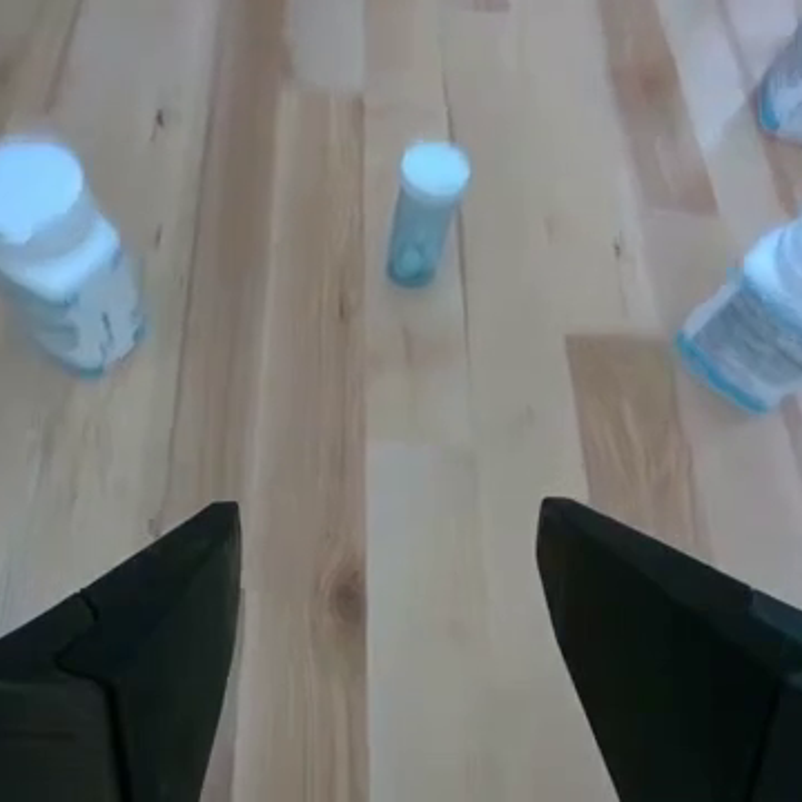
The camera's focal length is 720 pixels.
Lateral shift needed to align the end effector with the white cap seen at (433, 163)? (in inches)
right by 1.2
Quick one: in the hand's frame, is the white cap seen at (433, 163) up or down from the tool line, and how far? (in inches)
up by 1.9
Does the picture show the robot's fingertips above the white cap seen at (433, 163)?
no
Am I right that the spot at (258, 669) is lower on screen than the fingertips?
yes
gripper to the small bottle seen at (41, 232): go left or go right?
left
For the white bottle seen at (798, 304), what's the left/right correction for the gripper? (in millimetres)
right by 156
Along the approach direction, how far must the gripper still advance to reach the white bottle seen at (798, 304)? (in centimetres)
15.3
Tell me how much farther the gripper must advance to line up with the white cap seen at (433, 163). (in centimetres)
19.1
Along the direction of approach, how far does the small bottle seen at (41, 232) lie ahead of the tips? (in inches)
5.2
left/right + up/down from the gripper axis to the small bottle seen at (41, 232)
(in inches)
left by 3.9, then up by 1.2
